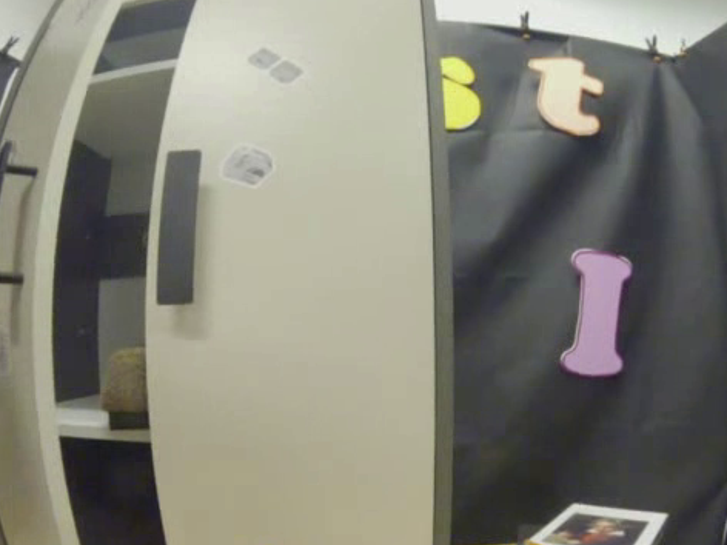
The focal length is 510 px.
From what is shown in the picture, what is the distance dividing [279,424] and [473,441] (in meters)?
0.651

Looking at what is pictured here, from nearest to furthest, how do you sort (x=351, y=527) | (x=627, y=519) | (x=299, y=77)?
(x=351, y=527) → (x=299, y=77) → (x=627, y=519)

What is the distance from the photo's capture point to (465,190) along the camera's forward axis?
1.012 m

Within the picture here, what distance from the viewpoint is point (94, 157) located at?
2.292 ft

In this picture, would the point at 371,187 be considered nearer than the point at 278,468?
No

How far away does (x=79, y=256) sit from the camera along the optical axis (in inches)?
26.14

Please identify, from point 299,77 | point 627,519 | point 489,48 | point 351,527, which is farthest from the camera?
point 489,48

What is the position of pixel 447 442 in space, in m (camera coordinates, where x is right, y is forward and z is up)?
(0.076, 0.412, -0.171)

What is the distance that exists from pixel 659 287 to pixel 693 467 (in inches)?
18.70

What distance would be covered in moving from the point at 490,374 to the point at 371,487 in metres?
0.602

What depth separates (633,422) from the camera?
2.932 ft

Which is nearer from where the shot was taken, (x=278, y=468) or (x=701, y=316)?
(x=278, y=468)

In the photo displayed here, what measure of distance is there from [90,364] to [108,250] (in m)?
0.208

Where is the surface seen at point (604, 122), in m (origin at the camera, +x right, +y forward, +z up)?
(0.557, 1.031, 0.432)

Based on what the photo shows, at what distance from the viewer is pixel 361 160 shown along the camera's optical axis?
0.442 m

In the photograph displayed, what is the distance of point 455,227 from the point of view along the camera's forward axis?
99.4 cm

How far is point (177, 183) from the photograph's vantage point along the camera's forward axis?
1.292 ft

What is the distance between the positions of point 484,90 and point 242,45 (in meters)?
0.774

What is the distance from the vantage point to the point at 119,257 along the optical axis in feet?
2.390

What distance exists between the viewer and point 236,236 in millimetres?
414

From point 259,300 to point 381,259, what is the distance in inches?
4.40

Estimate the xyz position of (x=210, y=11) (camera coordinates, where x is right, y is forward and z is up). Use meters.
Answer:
(-0.167, 0.454, 0.336)

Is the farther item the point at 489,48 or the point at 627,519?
the point at 489,48
